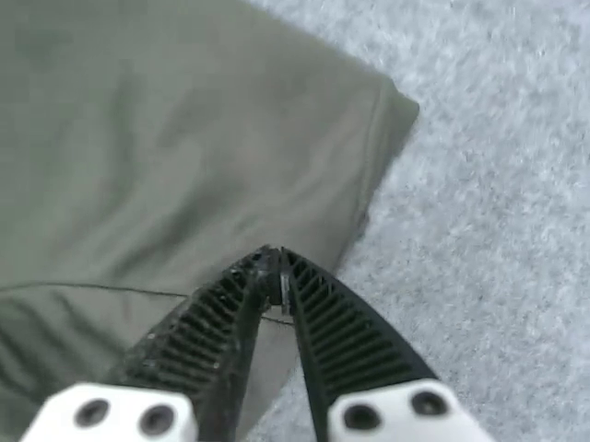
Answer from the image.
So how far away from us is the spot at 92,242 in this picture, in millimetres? The camera is 176 millimetres from the spot at 92,242.
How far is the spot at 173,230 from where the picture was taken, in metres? Depth: 0.183 metres.
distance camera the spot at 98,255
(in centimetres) The camera is 17.7 centimetres from the spot at 98,255.
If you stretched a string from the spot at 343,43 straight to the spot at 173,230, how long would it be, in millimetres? My estimate is 116 millimetres.
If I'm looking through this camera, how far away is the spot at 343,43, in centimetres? I'd say 19.5 centimetres.
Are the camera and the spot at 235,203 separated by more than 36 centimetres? No.
